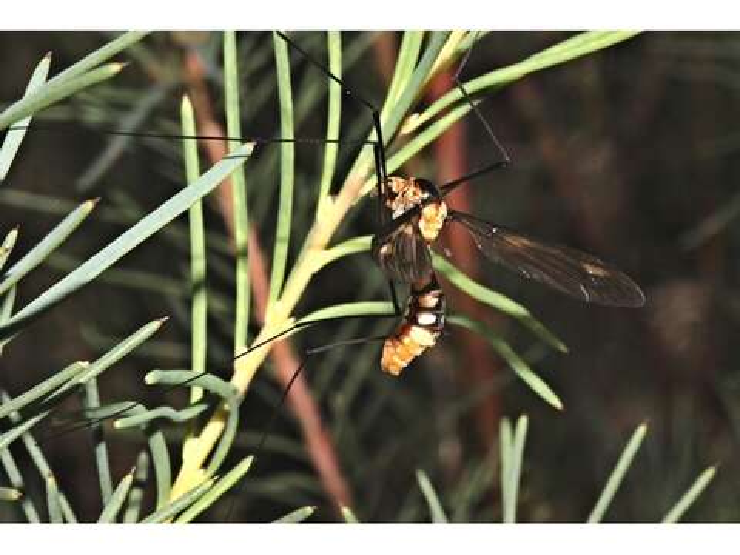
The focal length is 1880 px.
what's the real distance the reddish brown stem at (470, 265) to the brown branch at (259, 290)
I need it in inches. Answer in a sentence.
In the real scene, the reddish brown stem at (470, 265) and the brown branch at (259, 290) are separated by 1.6 inches, point to point.

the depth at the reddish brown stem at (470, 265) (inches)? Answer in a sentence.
The camera sees the reddish brown stem at (470, 265) at a depth of 8.1 inches.

